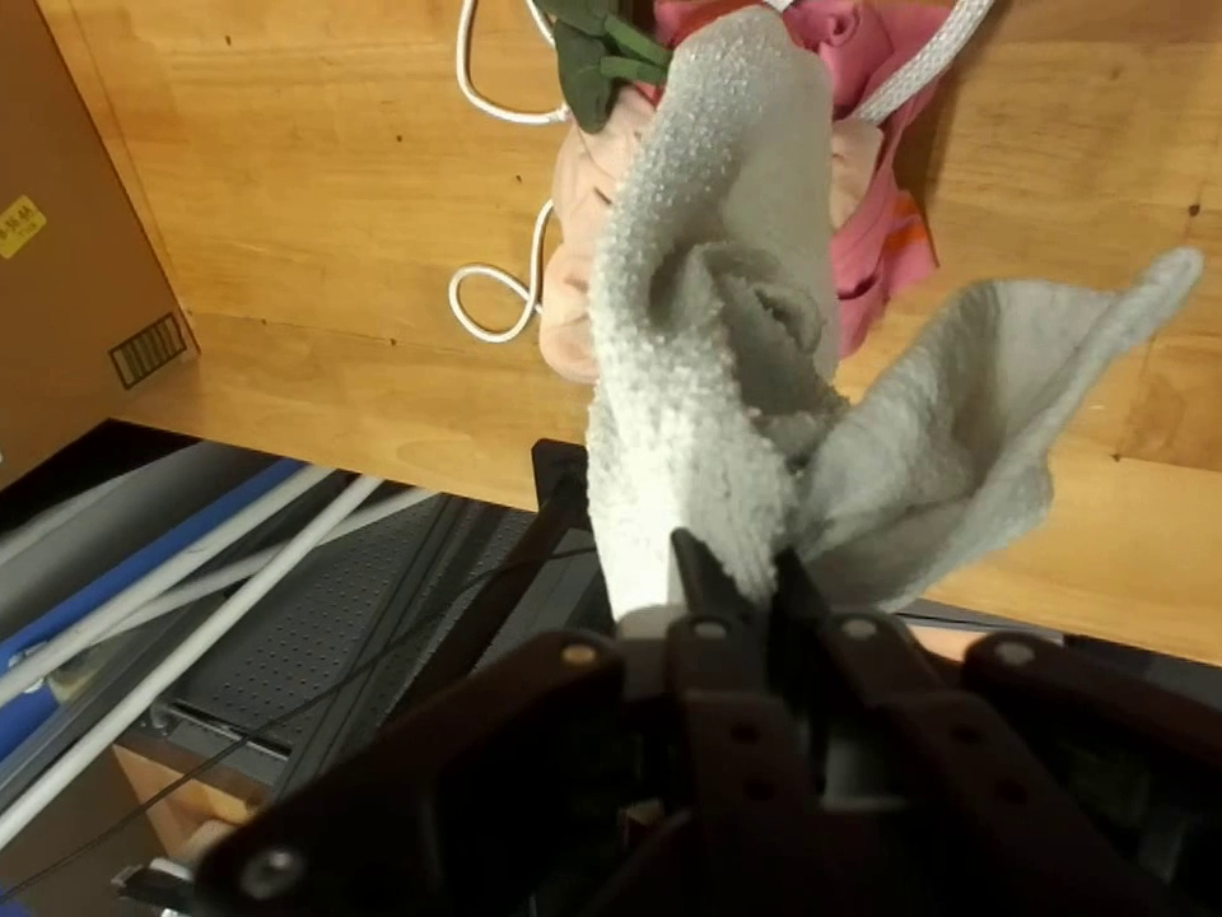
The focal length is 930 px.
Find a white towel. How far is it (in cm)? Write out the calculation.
Pixel: (686, 408)
Edge pixels: (594, 264), (1042, 516)
Size in pixels = sqrt((1042 - 594)**2 + (516 - 264)**2) = 514 px
Real size ~ 9.4 cm
Distance from the camera = focal length * real size / size in pixels = 930 * 9.4 / 514 = 17.0 cm
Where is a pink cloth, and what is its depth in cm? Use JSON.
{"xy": [871, 273], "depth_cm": 46.8}
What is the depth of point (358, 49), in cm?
61.9
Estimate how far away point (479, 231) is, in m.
0.66
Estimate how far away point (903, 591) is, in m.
0.16
